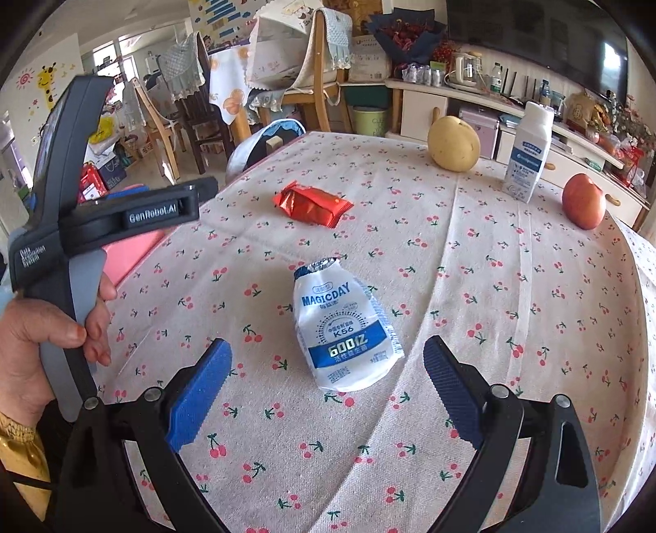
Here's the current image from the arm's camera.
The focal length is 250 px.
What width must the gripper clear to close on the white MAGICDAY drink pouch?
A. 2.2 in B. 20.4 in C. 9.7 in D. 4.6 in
A.
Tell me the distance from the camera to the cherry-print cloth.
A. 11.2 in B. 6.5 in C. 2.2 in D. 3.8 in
B.
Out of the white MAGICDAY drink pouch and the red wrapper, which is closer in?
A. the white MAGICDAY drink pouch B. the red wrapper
A.
